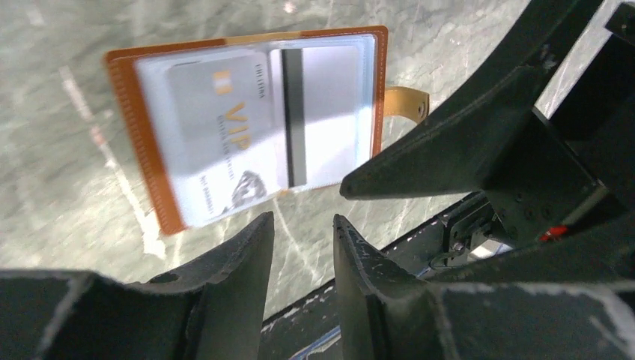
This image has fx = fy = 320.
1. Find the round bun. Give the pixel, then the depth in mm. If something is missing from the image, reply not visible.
not visible
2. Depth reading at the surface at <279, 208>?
235 millimeters.
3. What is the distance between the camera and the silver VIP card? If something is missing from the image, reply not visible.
174 millimeters.
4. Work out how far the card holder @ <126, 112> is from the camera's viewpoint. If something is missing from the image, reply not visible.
154 millimeters.
